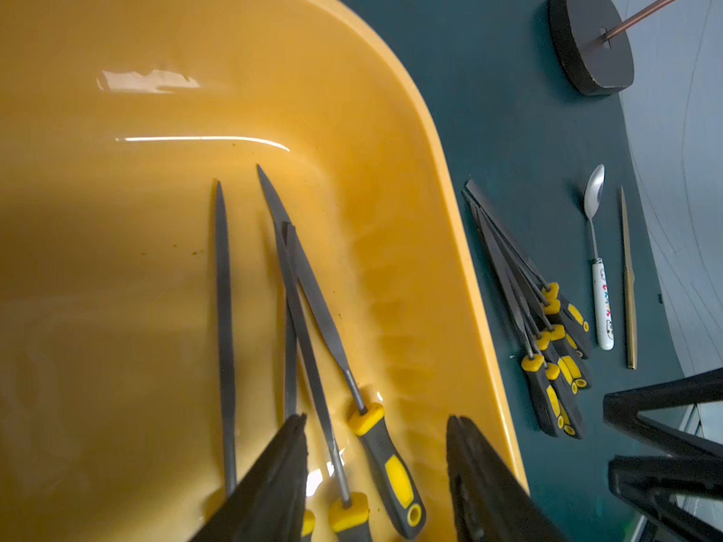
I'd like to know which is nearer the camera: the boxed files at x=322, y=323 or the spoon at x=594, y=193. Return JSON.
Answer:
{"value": "boxed files"}
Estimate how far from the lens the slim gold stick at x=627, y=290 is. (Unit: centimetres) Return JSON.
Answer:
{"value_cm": 34.0}
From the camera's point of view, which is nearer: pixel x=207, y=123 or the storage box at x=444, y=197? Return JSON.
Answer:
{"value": "storage box at x=444, y=197"}
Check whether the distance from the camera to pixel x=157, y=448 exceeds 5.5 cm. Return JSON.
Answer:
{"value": true}
